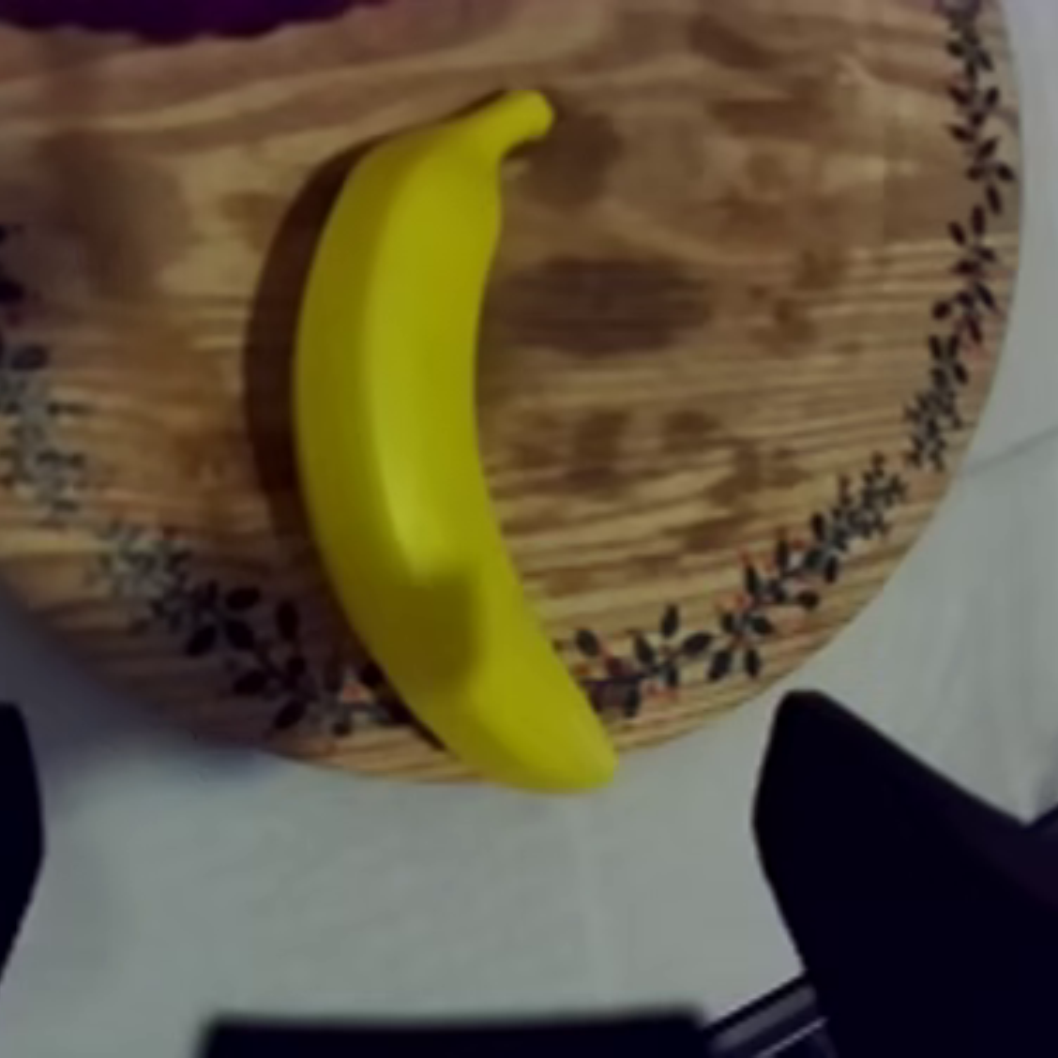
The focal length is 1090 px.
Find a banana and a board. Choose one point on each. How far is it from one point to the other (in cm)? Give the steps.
Banana: at (415, 479), depth: about 20.4 cm
Board: at (713, 308), depth: about 26.4 cm
Difference in the image plane: about 9.1 cm
Depth difference = 26.4 - 20.4 = 6.0 cm
Straight-line distance = sqrt(difference in the image plane^2 + depth difference^2) = sqrt(9.1^2 + 6.0^2) = 10.9 cm
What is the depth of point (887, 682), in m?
0.312
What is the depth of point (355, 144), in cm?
23.2
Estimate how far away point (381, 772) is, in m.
0.249
